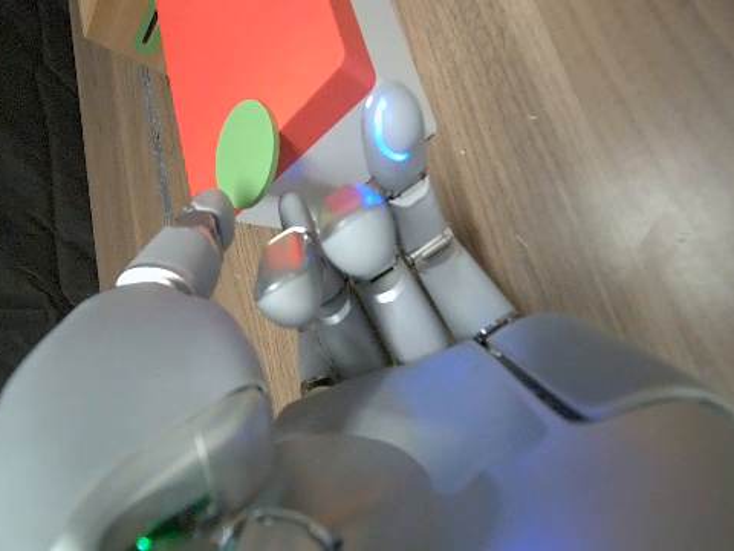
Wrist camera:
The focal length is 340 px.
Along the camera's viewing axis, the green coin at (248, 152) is 15.0 centimetres out.
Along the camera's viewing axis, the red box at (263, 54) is 15.1 centimetres out.
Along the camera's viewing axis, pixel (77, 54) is 57.2 centimetres out.
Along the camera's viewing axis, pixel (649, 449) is 5.4 centimetres out.
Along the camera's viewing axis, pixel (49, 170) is 50.7 centimetres out.
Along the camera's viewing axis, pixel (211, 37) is 17.5 centimetres out.
